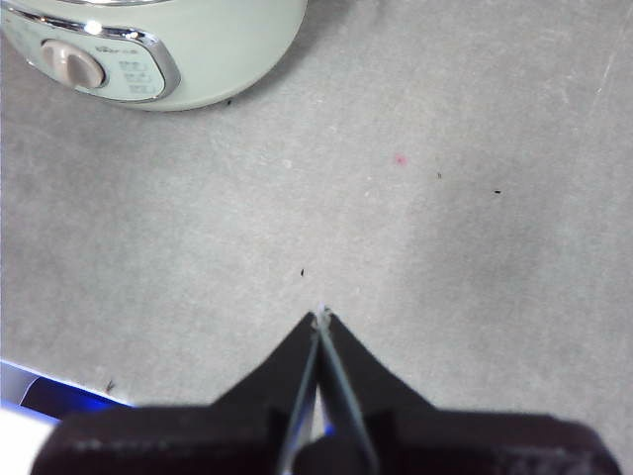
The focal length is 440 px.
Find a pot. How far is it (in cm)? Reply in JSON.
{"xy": [179, 50], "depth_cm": 30.1}
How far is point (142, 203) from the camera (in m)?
0.368
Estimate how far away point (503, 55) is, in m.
0.433
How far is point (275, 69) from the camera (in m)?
0.410
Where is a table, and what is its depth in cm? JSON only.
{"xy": [415, 219], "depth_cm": 38.3}
